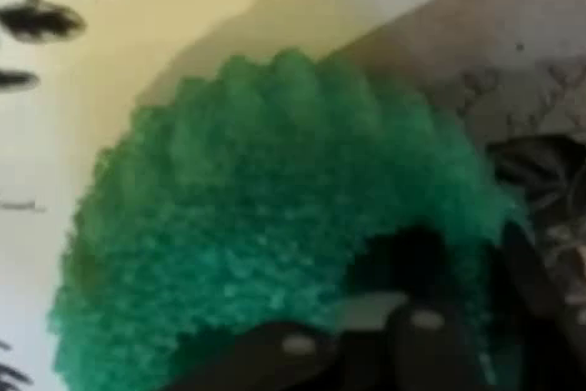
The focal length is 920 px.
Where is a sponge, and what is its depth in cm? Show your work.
Position in the image: (297, 158)
Edge pixels: (61, 273), (482, 157)
Span in the image = sqrt((482 - 61)^2 + (273 - 157)^2) = 437 px
Actual span ≈ 7.5 cm
Distance = focal length * actual span / span in the image = 920 * 7.5 / 437 = 15.8 cm
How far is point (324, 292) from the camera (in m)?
0.150
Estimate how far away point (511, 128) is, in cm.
18.3
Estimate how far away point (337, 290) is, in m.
0.150
